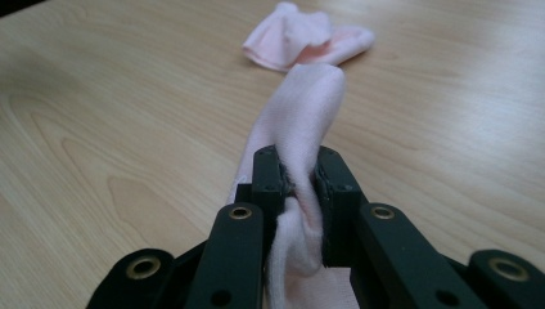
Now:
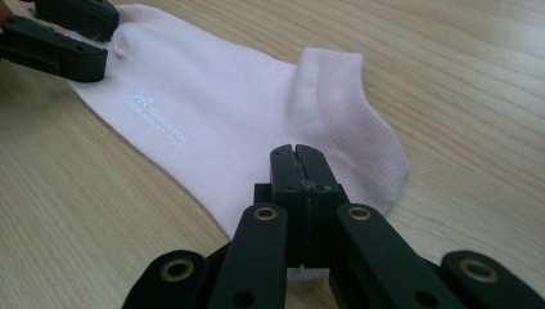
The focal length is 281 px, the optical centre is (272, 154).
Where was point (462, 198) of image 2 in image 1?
out of view
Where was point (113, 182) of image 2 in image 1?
out of view
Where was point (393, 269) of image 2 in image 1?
on the gripper
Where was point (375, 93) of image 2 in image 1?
hidden
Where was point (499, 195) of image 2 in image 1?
out of view
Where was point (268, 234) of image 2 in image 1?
on the gripper
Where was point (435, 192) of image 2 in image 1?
out of view
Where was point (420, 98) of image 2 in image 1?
hidden
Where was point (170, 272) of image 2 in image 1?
on the gripper
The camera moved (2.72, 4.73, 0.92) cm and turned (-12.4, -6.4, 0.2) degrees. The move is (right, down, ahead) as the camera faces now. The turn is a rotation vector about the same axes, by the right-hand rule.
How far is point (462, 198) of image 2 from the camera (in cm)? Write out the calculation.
Match in image 1: out of view, so can't triangulate
Depth ≈ 10.2 cm
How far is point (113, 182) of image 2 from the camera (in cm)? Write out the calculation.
Match in image 1: out of view, so can't triangulate
Depth ≈ 12.8 cm
